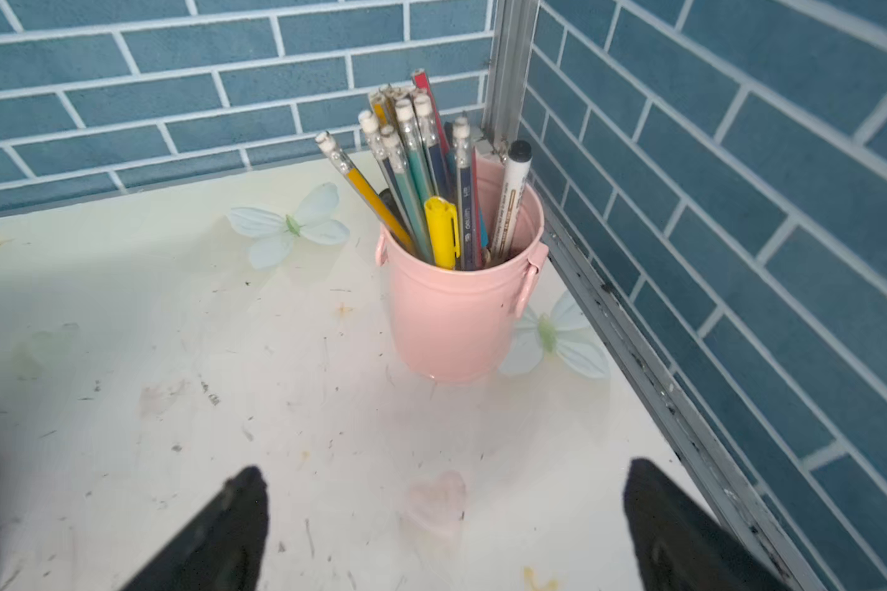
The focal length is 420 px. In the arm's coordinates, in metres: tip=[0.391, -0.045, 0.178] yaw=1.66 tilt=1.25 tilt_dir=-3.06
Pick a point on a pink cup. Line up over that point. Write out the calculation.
Pink cup: pixel (456, 311)
Spot straight below the gripper: below the picture
Error right in the picture ≈ 0.014 m
Error up in the picture ≈ 0.114 m
Picture right, in the arm's axes = (cos(yaw), sin(yaw)) = (cos(1.66), sin(1.66)) = (-0.089, 0.996)
Picture up, in the arm's axes = (-sin(yaw), cos(yaw)) = (-0.996, -0.089)
Move = error right × picture right + error up × picture up = 0.014 × (-0.089, 0.996) + 0.114 × (-0.996, -0.089) = (-0.115, 0.004) m
New position = tip + move = (0.391, -0.045) + (-0.115, 0.004) = (0.276, -0.041) m
Distance to move = √((-0.115)² + 0.004²) = 0.115 m
Already lined up (within 0.02 m)? 0.115 ≥ 0.02, so no
